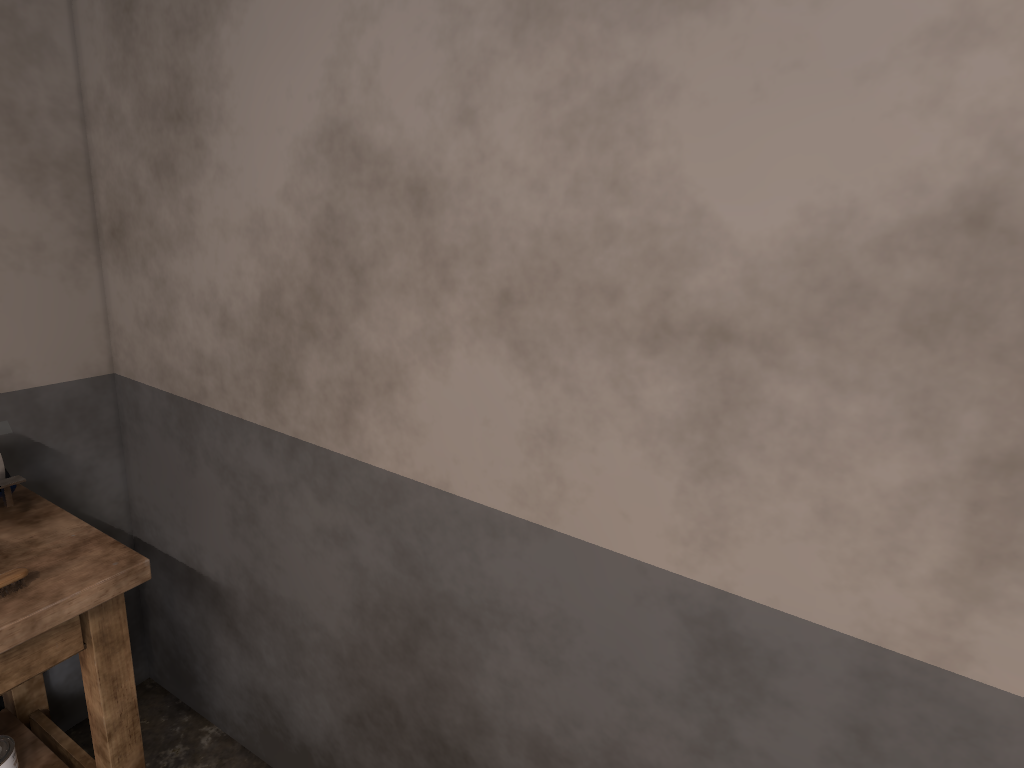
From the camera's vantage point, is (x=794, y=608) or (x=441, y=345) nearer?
(x=794, y=608)

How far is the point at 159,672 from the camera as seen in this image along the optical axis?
6.190 ft

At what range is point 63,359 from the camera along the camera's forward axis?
1497 millimetres

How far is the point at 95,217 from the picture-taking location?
4.897 ft

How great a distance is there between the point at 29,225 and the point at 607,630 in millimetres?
1641

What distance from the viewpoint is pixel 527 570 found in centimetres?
106.2

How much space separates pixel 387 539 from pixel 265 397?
1.474 feet

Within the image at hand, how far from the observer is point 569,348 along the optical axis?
36.39 inches

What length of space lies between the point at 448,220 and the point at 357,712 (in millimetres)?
1232

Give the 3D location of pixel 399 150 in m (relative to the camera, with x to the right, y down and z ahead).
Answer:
(-0.202, -0.420, 0.999)

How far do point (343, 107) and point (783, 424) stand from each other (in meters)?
0.938

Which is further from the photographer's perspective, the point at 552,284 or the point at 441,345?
the point at 441,345

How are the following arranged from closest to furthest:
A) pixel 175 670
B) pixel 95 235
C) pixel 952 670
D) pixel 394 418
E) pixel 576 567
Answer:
1. pixel 952 670
2. pixel 576 567
3. pixel 394 418
4. pixel 95 235
5. pixel 175 670

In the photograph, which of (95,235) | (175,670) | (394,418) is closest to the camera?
(394,418)

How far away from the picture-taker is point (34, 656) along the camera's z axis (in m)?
1.067

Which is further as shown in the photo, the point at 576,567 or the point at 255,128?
the point at 255,128

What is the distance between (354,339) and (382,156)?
36.0 centimetres

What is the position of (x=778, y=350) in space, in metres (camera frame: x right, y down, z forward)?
(0.372, -0.047, 0.776)

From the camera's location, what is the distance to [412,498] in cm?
116.4

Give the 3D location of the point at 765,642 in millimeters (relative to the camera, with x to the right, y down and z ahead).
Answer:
(398, 405, 872)

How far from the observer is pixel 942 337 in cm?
68.6

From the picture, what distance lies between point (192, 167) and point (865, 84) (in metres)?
1.309

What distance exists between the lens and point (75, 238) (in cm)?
146.3
